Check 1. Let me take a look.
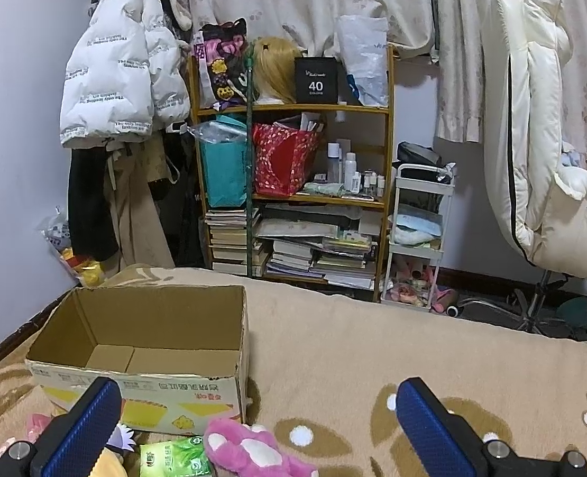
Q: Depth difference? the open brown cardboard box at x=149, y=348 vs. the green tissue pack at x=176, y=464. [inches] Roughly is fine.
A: 7
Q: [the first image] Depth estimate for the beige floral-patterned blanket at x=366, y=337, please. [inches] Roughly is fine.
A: 19
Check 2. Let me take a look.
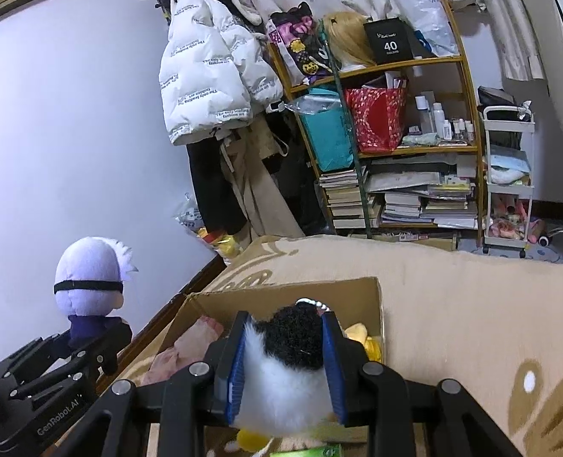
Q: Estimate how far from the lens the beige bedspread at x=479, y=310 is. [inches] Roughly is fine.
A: 11
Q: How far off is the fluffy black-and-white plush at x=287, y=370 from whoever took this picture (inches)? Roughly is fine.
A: 3
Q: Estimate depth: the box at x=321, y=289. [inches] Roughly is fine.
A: 11
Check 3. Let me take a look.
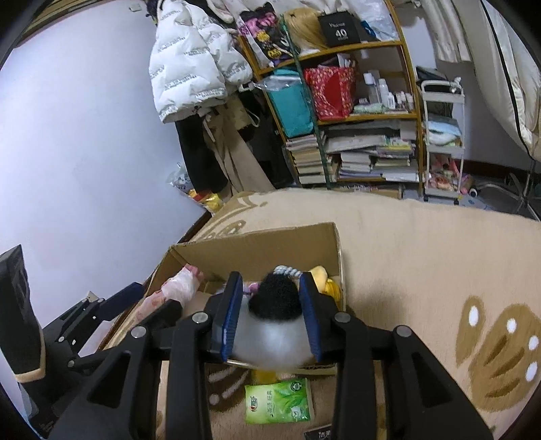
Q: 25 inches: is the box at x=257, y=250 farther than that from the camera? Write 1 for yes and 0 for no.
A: 0
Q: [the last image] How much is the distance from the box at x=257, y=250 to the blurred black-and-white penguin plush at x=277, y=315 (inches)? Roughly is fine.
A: 7
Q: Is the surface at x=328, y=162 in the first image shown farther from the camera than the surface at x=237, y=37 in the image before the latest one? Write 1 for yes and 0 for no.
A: 1
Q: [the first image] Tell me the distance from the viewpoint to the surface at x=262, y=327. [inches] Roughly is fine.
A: 19
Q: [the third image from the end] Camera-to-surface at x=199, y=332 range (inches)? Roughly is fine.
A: 16
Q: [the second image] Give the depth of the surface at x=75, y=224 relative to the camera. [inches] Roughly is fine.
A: 34
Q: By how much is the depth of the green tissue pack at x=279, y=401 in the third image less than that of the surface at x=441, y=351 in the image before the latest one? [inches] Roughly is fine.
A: 3
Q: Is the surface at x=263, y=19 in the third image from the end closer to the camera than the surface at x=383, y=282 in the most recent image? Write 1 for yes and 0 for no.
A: 0
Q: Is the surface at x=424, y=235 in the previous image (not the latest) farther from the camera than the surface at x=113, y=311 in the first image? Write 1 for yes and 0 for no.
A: 1
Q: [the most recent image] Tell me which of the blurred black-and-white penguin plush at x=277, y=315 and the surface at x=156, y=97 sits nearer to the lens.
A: blurred black-and-white penguin plush at x=277, y=315
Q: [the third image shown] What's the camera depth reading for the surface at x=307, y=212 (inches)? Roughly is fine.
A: 17
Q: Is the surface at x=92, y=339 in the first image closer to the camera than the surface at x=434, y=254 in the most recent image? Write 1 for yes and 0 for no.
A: 0
